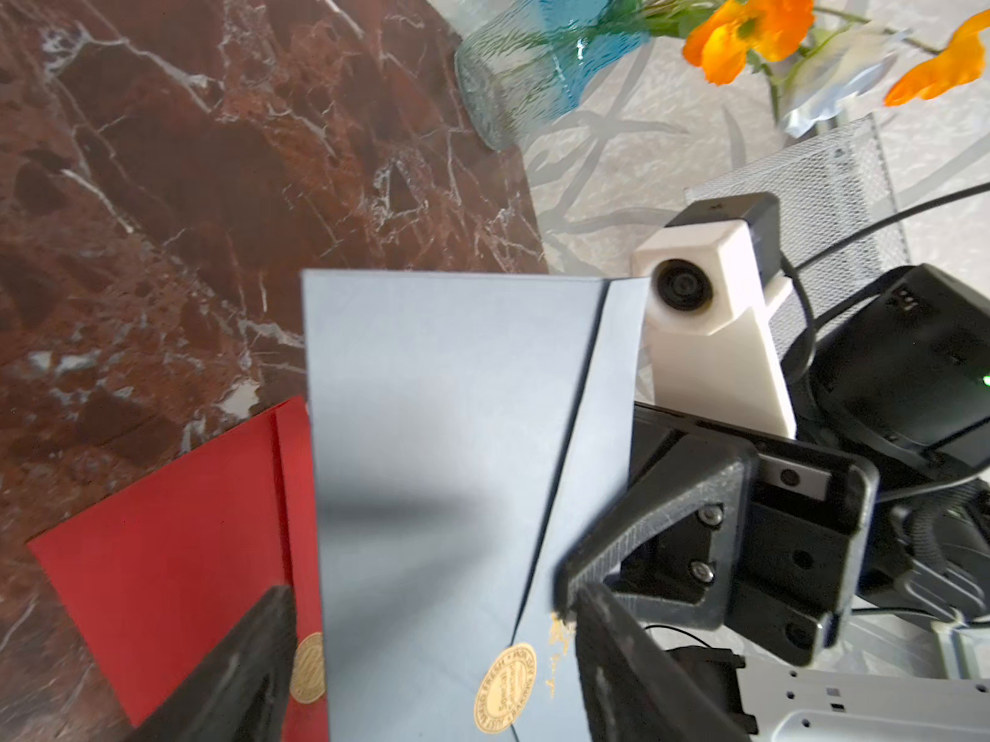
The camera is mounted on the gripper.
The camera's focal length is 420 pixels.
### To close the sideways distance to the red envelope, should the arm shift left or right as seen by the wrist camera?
left

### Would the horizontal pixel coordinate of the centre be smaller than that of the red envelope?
no

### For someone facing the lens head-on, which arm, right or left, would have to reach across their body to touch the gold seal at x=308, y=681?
left

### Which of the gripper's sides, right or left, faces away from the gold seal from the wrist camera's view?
right

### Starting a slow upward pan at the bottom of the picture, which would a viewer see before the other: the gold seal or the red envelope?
the gold seal

